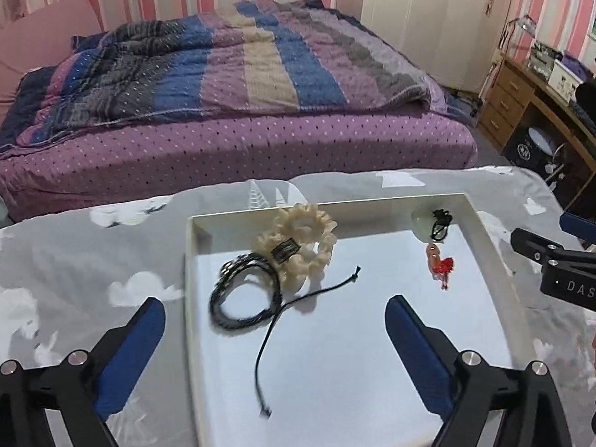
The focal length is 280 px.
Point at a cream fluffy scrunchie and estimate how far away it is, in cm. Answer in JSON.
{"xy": [302, 223], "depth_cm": 25.5}
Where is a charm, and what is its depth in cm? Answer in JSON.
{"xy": [439, 266], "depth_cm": 26.4}
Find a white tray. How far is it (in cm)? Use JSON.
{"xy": [340, 394], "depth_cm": 19.8}
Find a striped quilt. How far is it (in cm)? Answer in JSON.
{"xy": [249, 59], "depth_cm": 103.4}
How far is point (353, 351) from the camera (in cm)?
21.9
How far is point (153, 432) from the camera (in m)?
0.169
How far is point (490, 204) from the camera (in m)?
0.324
